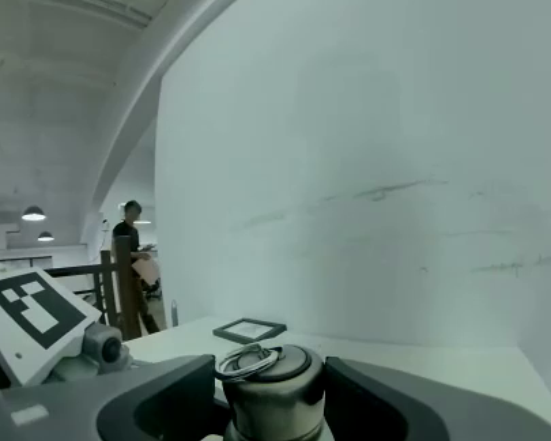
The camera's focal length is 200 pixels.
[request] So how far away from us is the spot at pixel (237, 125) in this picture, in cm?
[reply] ~61.7 cm
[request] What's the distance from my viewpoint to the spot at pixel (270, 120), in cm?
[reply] ~53.8 cm
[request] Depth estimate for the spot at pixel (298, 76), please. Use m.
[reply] ~0.494 m
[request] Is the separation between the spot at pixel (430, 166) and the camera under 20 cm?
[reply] no
